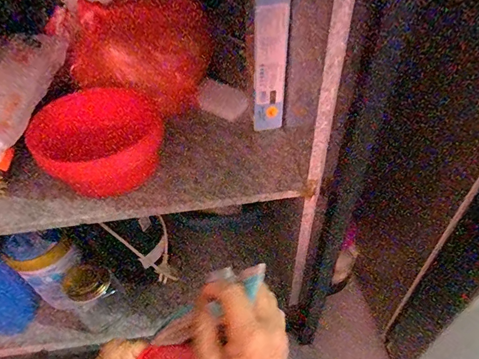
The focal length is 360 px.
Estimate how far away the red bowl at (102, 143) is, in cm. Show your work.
Opposite edges: (24, 143), (162, 143)
Actual size ~ 20.1 cm
Apparent size = 162 - 24 = 138 px
Distance = focal length * actual size / apparent size = 360 * 20.1 / 138 = 52.4 cm
